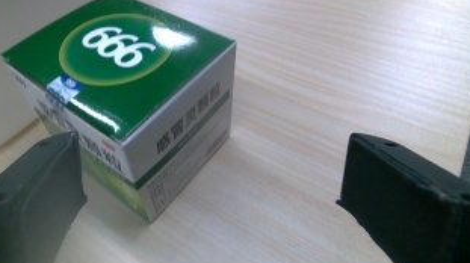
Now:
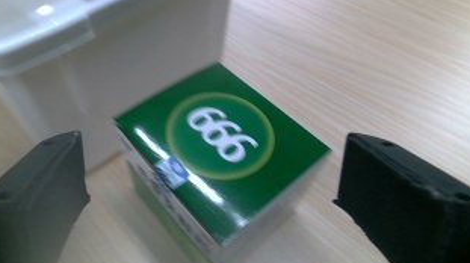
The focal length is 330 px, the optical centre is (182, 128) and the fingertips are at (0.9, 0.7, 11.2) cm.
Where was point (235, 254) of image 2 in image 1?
[161, 177]
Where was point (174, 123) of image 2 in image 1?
[67, 46]
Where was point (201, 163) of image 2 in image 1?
[96, 75]
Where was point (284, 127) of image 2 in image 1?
[183, 30]
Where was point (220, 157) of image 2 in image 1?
[116, 65]
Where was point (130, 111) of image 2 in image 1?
[20, 43]
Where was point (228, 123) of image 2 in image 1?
[125, 36]
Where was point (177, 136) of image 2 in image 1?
[70, 57]
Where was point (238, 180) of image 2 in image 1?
[135, 81]
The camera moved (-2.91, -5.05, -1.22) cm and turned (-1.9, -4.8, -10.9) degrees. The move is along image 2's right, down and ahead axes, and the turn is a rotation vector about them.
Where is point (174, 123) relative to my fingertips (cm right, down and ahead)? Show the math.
In image 1: (67, 46)
Lens distortion: small
Without the rotation = (67, 46) rotated by (1.9, 4.8, 10.9) degrees = (114, 19)
Disparity in y = 19 - 123 = -104 px
Pixels from centre = 19 - 128 = -109 px
Depth = (focal length * move down - pixels from centre * move ahead) / disparity = (330 * (-5.05) - (-109) * (-1.22)) / (-104) = (-1666.5 - 132.98) / (-104) = -1799.48 / (-104) = 17.3 cm
Right of the camera = (x - centre x) * depth / focal length = (174 - 182) * 17.3 / 330 = -0.4 cm
Down from the camera = (y - centre y) * depth / focal length = (123 - 128) * 17.3 / 330 = -0.3 cm
From the fingertips = (right, down, depth) - fingertips = (-0.4, -0.3, 17.3) - (0.9, 0.7, 11.2) = (-1.3, -1.0, 6.1) cm
Between the fingers? no
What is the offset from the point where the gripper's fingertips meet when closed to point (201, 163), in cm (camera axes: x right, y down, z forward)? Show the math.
In image 1: (96, 75)
Lens distortion: small
Without the rotation = (96, 75) rotated by (1.9, 4.8, 10.9) degrees = (137, 52)
Disparity in y = 52 - 163 = -111 px
Pixels from centre = 52 - 128 = -76 px
Depth = (focal length * move down - pixels from centre * move ahead) / disparity = (330 * (-5.05) - (-76) * (-1.22)) / (-111) = (-1666.5 - 92.72) / (-111) = -1759.22 / (-111) = 15.8 cm
Right of the camera = (x - centre x) * depth / focal length = (201 - 182) * 15.8 / 330 = 0.9 cm
Down from the camera = (y - centre y) * depth / focal length = (163 - 128) * 15.8 / 330 = 1.7 cm
From the fingertips = (right, down, depth) - fingertips = (0.9, 1.7, 15.8) - (0.9, 0.7, 11.2) = (0.0, 1.0, 4.6) cm
Between the fingers? no
